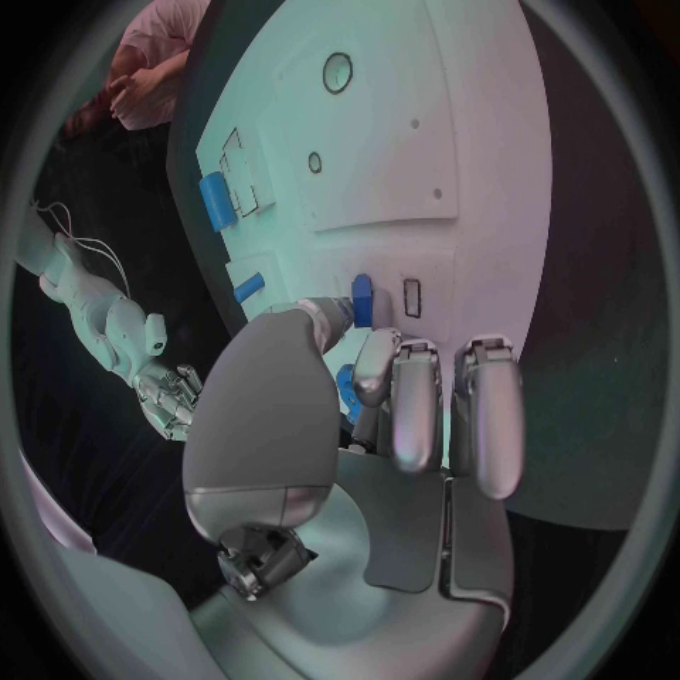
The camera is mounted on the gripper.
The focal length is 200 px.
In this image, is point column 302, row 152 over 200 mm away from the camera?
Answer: No
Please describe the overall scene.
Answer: A grey robotic hand dominates the foreground, with its fingers close to a blue piece on a pale work surface. The surface holds white panels with dark-outlined shapes, along with several other blue objects. A second robotic arm and part of a person in a light-coloured top appear on the left against a dark background.
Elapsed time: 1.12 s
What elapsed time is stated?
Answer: The stated elapsed time is 1.12 s.
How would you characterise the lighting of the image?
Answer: Dim, with a greenish and pinkish tint
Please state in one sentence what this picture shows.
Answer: A metallic robotic hand is positioned over a pale board with blue pieces and outlined shapes, while another robotic arm and part of a person are visible at the left.
